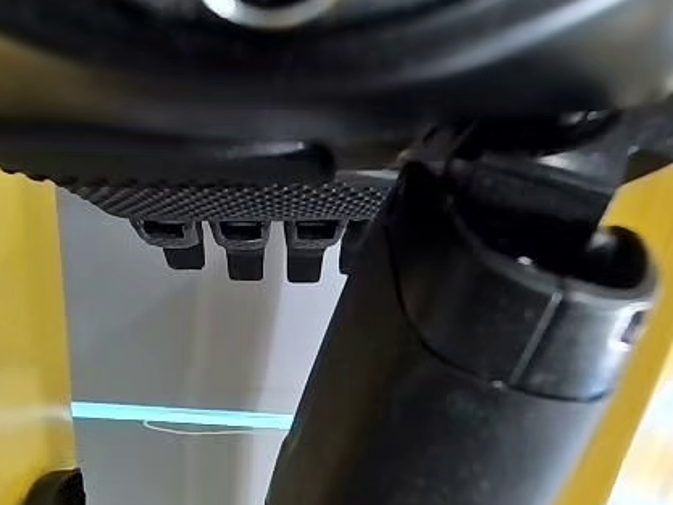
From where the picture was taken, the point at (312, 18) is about 4.6 cm away.
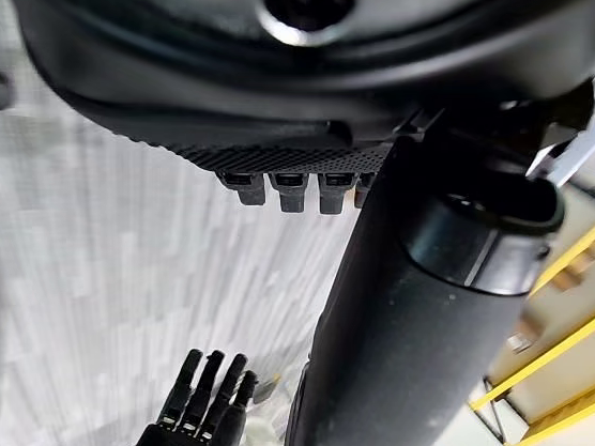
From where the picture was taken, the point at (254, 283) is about 127.6 cm away.
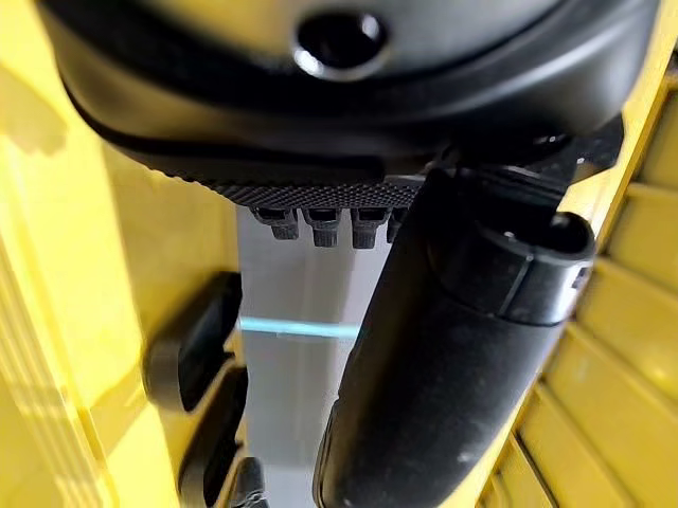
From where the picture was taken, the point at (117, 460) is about 32.9 cm away.
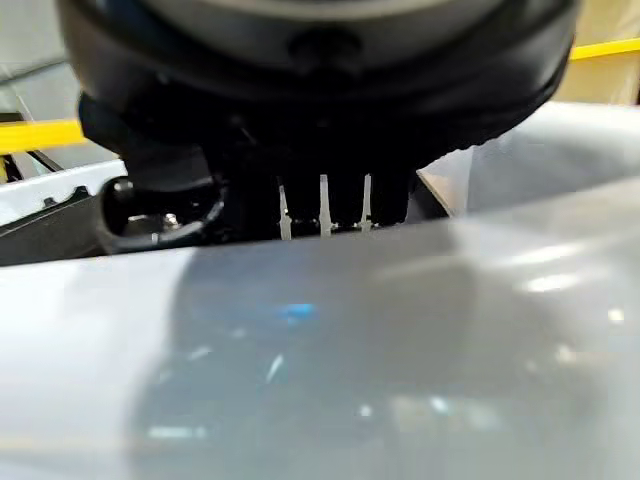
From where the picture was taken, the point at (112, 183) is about 8.1 cm away.
